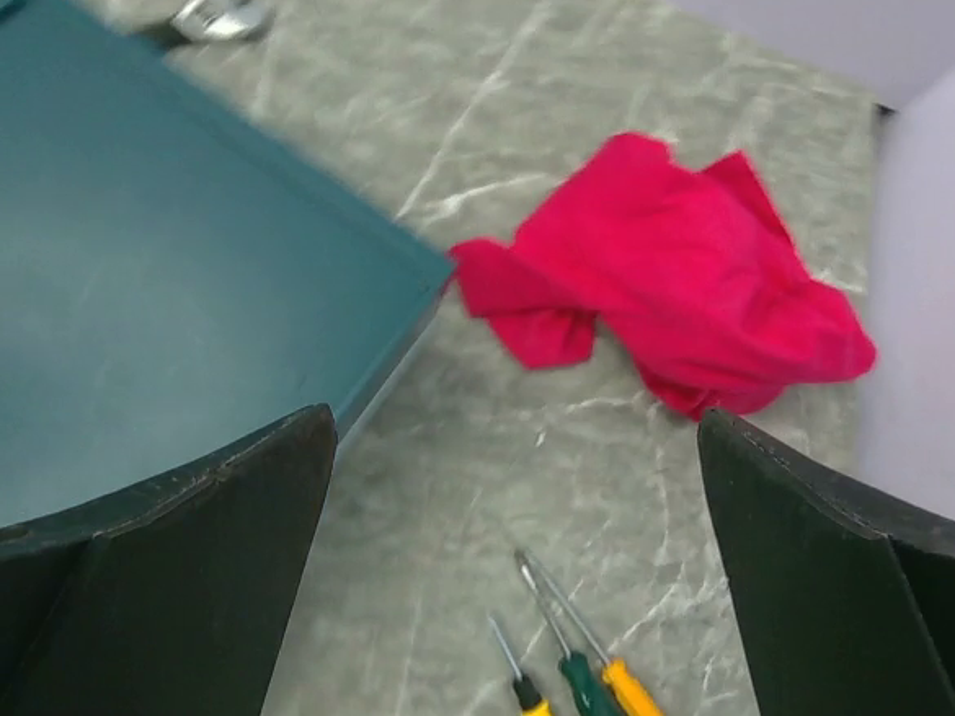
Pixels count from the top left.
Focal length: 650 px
Is the red cloth at (676,255) to the gripper's left or to its right? Reply in plain English.
Answer:
The side of the gripper that the red cloth at (676,255) is on is the right.
What is the remaining forward travel for the fingers to reach the red cloth at (676,255)? Roughly is fine. Reply in plain English.
Answer:
The gripper's remaining advance to be level with the red cloth at (676,255) is 251 mm.
